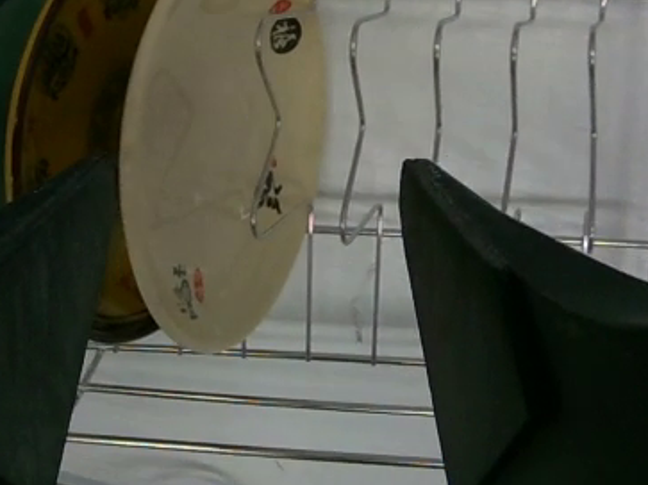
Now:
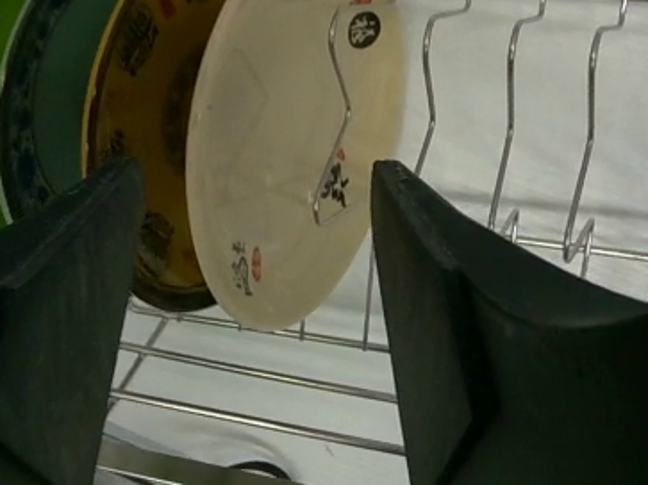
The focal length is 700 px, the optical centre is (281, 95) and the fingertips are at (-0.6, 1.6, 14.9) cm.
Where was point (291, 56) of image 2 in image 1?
[217, 68]
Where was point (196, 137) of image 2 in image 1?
[128, 157]
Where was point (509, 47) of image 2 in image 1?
[433, 46]
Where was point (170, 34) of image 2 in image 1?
[91, 54]
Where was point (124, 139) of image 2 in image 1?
[49, 168]
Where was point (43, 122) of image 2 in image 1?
out of view
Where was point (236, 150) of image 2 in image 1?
[165, 170]
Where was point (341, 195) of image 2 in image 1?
[276, 203]
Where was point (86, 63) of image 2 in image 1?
[5, 89]
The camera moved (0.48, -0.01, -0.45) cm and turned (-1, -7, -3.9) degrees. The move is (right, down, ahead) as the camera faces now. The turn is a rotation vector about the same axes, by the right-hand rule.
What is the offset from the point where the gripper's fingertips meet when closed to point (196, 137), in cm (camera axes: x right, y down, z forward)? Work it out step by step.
Same point in image 1: (128, 157)
Lens distortion: small
With the camera's turn undone = (128, 157) rotated by (1, 7, 3.9) degrees = (212, 136)
Shift in x = 212 - 196 = 16 px
Pixels from centre = 212 - 281 = -69 px
Depth = (focal length * move right - pixels from centre * move ahead) / shift = (700 * 0.48 - (-69) * (-0.45)) / 16 = (336 - 31.05) / 16 = 304.95 / 16 = 19.1 cm
Right of the camera = (x - centre x) * depth / focal length = (196 - 281) * 19.1 / 700 = -2.3 cm
Down from the camera = (y - centre y) * depth / focal length = (137 - 95) * 19.1 / 700 = 1.1 cm
Offset = (right, down, depth) - fingertips = (-2.3, 1.1, 19.1) - (-0.6, 1.6, 14.9) = (-1.7, -0.5, 4.2) cm
Between the fingers? no
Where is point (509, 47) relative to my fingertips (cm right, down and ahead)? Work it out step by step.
Same point in image 1: (433, 46)
Lens distortion: small, but there's too little parallax to triangulate reliably
Estimated depth ~ 30.7 cm
Right of the camera = (x - centre x) * depth / focal length = (509 - 281) * 30.7 / 700 = 10.0 cm
Down from the camera = (y - centre y) * depth / focal length = (47 - 95) * 30.7 / 700 = -2.1 cm
Offset = (right, down, depth) - fingertips = (10.0, -2.1, 30.7) - (-0.6, 1.6, 14.9) = (10.6, -3.7, 15.8) cm
Between the fingers? no
